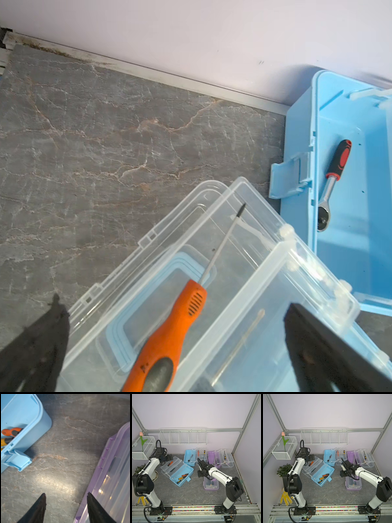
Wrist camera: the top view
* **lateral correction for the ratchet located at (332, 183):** Right.
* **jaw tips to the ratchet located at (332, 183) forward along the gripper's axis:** 22.7 centimeters.
